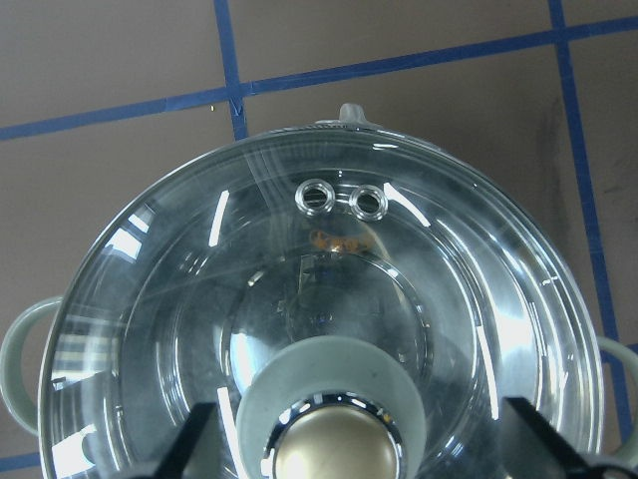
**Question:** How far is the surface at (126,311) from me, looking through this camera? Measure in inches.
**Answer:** Approximately 8.2 inches.

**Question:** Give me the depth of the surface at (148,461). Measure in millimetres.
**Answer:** Somewhere near 216 millimetres.

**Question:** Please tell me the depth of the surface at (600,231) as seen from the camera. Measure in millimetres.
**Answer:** It's about 334 millimetres away.

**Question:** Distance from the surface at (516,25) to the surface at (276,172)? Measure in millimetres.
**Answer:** Best guess: 239 millimetres.

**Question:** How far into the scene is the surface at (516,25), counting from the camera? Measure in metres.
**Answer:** Somewhere near 0.333 metres.

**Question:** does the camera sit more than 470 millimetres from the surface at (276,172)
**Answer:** No

